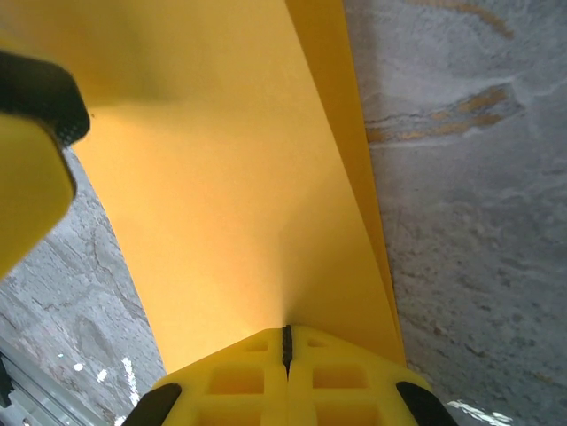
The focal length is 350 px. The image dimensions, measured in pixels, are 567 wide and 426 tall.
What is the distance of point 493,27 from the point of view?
4.9 centimetres

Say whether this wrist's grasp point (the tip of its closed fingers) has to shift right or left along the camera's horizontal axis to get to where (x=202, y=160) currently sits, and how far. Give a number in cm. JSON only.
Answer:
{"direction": "left", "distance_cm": 2.1}

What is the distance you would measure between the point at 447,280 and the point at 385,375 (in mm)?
22

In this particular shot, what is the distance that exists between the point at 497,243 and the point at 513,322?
0.052ft

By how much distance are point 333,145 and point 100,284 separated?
0.404 feet

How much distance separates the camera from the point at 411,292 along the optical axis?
71 mm

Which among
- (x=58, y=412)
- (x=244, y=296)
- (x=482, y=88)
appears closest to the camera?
(x=482, y=88)

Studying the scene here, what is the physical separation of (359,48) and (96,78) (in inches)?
2.89

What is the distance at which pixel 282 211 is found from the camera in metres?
0.079

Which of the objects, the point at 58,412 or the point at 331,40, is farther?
the point at 58,412

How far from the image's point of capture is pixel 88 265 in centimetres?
14.3

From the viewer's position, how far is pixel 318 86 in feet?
0.210

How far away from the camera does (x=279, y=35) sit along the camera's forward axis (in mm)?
63

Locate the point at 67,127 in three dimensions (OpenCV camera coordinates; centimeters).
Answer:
(-4.8, -1.9, 7.5)

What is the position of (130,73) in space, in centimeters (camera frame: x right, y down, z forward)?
(-3.9, -3.5, 8.6)

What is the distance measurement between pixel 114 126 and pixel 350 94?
0.070 m

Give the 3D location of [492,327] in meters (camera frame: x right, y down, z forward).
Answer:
(0.039, 0.022, 0.065)

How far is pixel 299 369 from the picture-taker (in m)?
0.068

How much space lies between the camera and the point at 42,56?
0.230 feet

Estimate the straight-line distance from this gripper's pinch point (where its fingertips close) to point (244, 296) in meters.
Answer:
0.017

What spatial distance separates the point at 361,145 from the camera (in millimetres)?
64

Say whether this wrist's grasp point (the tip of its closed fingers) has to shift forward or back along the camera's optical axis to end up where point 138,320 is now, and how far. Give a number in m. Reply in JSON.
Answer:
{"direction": "forward", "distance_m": 0.045}

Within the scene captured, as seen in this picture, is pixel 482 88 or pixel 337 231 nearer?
pixel 482 88

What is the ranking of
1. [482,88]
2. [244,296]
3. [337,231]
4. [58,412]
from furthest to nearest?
[58,412] → [244,296] → [337,231] → [482,88]

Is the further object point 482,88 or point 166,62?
point 166,62

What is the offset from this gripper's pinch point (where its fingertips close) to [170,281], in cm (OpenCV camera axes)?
(-3.8, -1.3, 1.9)

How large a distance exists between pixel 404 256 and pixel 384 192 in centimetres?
1.4
